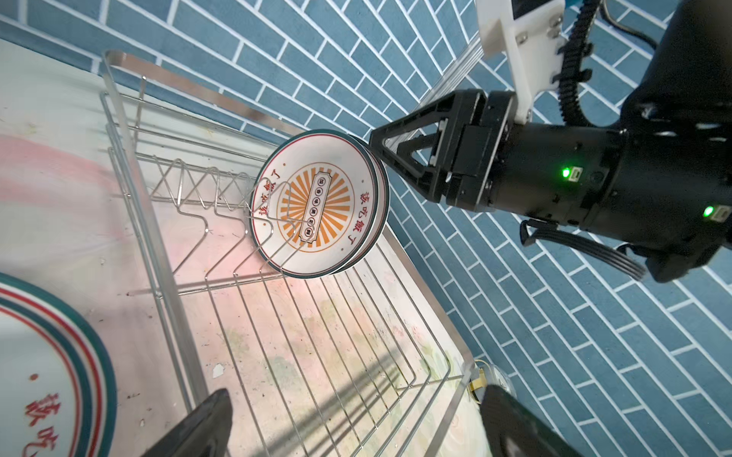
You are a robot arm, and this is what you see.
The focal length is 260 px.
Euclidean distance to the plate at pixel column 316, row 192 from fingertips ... 274 mm
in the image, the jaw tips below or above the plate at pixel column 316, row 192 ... below
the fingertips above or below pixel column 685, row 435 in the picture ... above
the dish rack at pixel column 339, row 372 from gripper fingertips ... 251 mm
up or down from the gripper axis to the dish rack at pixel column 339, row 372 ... down
